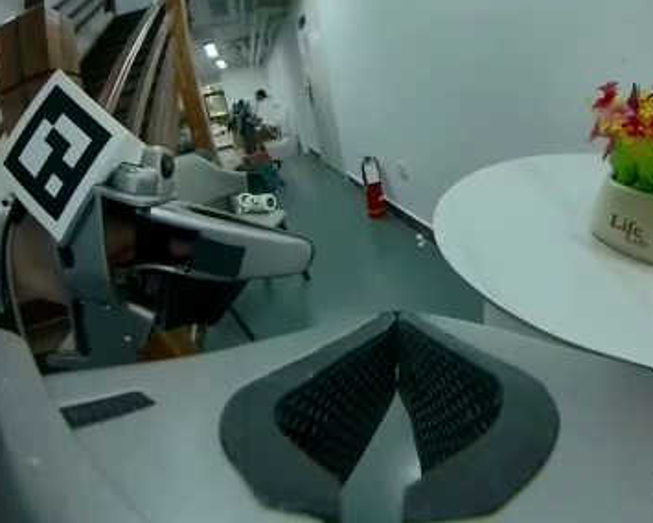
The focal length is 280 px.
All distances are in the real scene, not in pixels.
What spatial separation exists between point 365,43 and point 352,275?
1.470 metres

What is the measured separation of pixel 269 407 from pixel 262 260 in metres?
0.115

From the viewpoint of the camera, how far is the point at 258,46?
385.8 cm

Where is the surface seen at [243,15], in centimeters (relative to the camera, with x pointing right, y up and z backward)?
(-152.6, 356.8, -328.0)

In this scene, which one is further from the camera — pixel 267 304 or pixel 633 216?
pixel 267 304

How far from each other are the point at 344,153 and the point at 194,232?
2.776m

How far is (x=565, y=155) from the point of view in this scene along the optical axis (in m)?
0.443

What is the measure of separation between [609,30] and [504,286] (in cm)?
68.3

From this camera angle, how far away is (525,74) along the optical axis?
1.820 feet

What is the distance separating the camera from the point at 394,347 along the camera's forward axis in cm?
10.9

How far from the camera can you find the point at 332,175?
3201mm

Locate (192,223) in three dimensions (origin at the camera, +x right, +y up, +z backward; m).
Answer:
(-0.075, 0.018, -0.155)

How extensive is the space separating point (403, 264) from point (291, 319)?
65.9cm

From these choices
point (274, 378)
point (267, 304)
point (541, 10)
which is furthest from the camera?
point (267, 304)

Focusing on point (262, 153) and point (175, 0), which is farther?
point (262, 153)

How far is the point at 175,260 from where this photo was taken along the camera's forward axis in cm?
16.4

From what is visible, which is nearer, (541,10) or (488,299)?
(488,299)

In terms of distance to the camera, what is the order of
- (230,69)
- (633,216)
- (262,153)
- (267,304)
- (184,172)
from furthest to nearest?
1. (230,69)
2. (262,153)
3. (267,304)
4. (184,172)
5. (633,216)

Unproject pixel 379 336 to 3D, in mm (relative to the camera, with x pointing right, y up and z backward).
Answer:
(19, -28, -104)

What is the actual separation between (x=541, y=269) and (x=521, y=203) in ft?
0.539

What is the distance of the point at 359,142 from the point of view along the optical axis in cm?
217.8

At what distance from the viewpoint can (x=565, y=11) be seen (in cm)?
33.6

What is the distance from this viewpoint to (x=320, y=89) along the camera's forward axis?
9.087 ft
